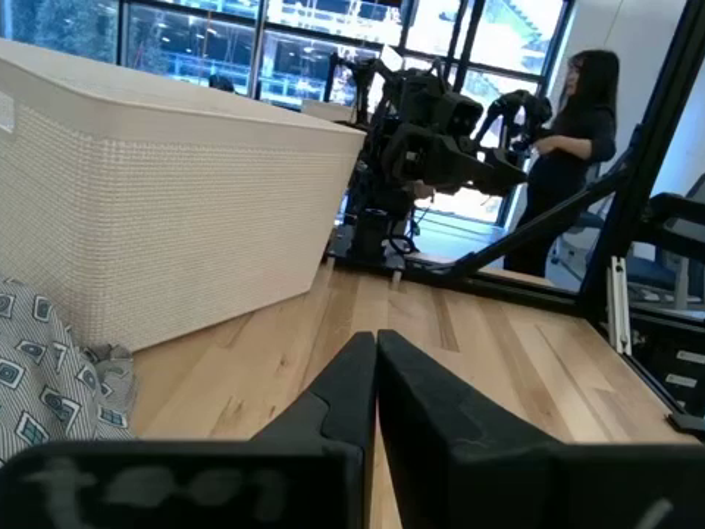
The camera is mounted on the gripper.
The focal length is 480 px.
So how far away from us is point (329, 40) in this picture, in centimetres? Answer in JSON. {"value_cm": 387.9}
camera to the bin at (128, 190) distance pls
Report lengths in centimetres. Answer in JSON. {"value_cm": 33.1}
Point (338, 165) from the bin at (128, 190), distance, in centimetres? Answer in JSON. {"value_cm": 26.6}
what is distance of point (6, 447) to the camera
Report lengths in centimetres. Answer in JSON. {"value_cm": 21.5}
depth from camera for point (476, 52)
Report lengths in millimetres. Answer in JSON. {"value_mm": 3813}
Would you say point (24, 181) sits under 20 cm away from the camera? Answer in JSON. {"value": false}
